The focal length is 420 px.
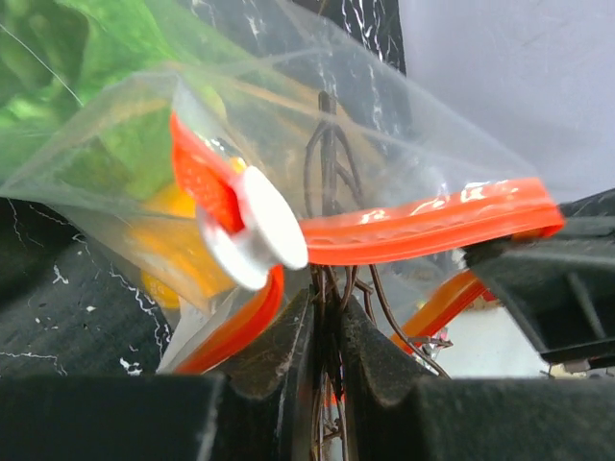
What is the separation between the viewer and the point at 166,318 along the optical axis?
36.5cm

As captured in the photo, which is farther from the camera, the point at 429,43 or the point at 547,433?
the point at 429,43

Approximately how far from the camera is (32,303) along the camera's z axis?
0.280 metres

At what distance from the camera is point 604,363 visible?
0.164 m

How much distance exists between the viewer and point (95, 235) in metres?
0.289

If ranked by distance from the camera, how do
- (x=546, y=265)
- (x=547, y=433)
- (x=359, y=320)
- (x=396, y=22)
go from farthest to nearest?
1. (x=396, y=22)
2. (x=546, y=265)
3. (x=359, y=320)
4. (x=547, y=433)

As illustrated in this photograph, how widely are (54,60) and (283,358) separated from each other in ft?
0.795

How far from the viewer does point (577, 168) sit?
0.645m

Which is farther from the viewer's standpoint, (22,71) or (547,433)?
(22,71)

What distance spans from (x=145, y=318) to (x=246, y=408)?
1.109 ft

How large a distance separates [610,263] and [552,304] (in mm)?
35

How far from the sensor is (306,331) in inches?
3.93

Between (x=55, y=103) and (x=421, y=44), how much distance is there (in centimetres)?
59.9

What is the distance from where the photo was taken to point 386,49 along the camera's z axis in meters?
0.622

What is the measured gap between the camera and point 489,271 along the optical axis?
0.414ft

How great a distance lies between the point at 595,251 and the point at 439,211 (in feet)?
0.184

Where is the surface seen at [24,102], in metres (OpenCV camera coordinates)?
(-0.155, -0.070, 0.234)

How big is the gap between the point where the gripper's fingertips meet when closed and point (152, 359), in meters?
0.270

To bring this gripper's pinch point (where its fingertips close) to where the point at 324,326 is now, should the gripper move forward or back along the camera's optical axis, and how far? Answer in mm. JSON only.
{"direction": "back", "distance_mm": 29}

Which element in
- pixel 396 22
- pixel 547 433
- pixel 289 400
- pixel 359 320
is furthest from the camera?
pixel 396 22

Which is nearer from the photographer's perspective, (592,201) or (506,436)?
(506,436)

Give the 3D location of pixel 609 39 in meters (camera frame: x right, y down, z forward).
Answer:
(0.410, -0.259, 0.538)

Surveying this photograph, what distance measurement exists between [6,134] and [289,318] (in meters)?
0.219

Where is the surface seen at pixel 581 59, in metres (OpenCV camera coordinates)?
(0.390, -0.244, 0.566)

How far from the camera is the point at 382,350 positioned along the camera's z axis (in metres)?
0.081

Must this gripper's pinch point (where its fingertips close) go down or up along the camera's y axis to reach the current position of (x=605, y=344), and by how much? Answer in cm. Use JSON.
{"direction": "down", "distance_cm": 2.4}

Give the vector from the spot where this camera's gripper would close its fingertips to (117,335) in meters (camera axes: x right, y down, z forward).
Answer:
(-0.155, 0.063, 0.184)
